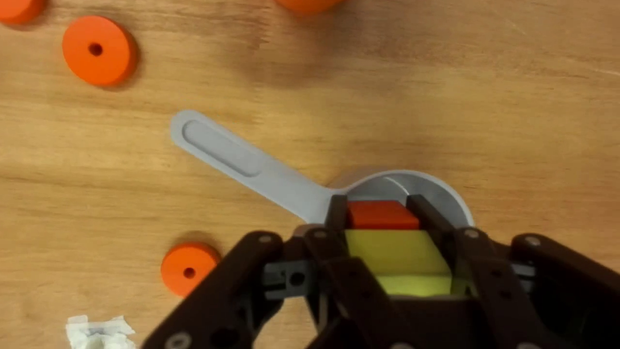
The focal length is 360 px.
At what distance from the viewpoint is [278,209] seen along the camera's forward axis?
0.234 meters

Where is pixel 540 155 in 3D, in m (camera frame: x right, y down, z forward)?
(0.157, -0.015, 0.244)

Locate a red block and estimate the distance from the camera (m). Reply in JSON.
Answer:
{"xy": [382, 217], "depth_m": 0.158}

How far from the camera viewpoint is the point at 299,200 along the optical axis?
0.173 m

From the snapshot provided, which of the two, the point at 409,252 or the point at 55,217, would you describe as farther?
the point at 55,217

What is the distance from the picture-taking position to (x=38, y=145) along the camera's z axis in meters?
0.211

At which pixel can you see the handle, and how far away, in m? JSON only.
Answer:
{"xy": [223, 147], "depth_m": 0.168}

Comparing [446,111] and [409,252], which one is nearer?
[409,252]

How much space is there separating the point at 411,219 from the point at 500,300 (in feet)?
0.233

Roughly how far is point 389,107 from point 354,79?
2.9 cm

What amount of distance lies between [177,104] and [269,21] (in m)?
0.074

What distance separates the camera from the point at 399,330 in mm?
74

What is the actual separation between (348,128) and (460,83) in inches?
3.08

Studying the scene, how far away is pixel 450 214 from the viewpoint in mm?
188

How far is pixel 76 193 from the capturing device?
21.9 centimetres

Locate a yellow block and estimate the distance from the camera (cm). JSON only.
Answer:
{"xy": [399, 257], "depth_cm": 13.2}

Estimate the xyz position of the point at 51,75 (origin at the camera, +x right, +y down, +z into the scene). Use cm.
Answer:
(-14.9, -5.8, 20.5)

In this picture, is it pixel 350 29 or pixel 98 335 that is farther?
pixel 98 335

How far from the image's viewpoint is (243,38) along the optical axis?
21.1 cm

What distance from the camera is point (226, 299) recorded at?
0.092 m
